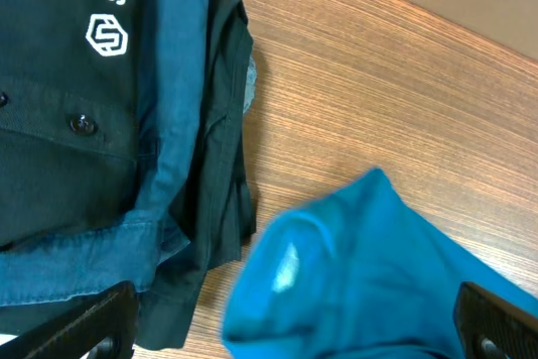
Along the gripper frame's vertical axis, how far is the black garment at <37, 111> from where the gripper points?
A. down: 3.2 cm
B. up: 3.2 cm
B
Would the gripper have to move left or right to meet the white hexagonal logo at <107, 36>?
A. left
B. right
A
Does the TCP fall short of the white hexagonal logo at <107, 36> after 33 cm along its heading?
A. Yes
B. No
B
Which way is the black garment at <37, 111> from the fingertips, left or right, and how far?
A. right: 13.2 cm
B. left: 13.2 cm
B
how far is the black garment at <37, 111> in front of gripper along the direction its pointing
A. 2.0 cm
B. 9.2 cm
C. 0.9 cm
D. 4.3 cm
B
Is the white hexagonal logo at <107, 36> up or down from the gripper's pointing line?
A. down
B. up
B
